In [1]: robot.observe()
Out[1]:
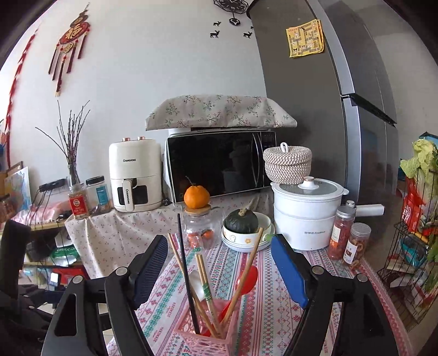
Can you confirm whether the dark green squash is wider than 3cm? Yes.
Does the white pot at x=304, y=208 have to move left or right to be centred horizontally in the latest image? Left.
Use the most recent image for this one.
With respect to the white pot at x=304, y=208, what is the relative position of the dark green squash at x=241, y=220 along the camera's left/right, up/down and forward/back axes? Left by 15.8cm / down by 4.1cm / forward by 8.8cm.
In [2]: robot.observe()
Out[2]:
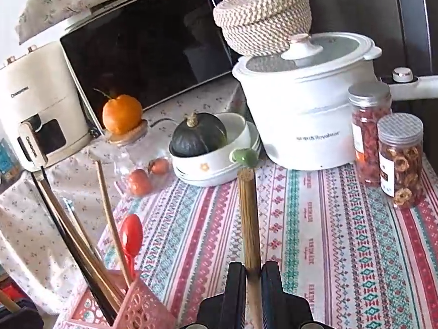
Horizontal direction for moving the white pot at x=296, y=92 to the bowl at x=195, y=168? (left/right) Left.
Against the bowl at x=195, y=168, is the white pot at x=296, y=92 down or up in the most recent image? Up.
